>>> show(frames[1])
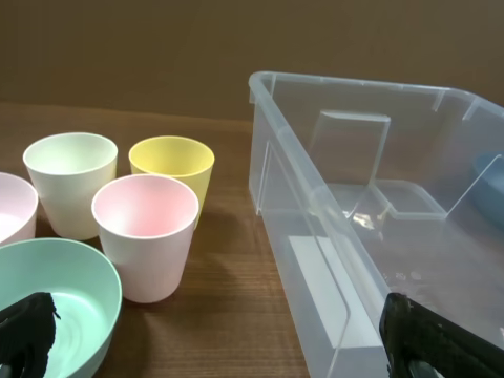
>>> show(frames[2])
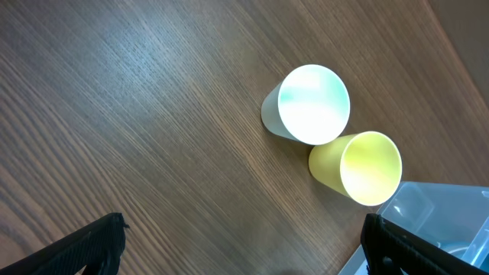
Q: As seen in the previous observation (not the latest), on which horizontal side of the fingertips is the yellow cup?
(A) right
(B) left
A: B
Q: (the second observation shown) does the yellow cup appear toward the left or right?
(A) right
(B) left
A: A
